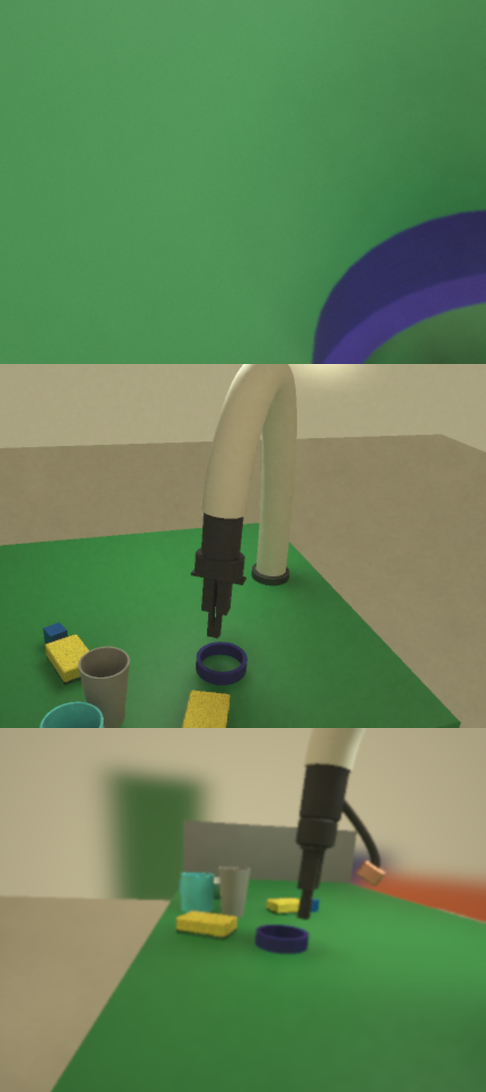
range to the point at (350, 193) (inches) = 5.4
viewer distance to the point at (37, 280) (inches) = 6.5
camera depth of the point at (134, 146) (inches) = 5.5
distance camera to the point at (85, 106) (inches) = 5.4
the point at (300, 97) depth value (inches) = 5.0
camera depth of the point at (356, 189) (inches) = 5.4
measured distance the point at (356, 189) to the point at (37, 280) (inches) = 3.4
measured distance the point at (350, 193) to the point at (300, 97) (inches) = 1.0
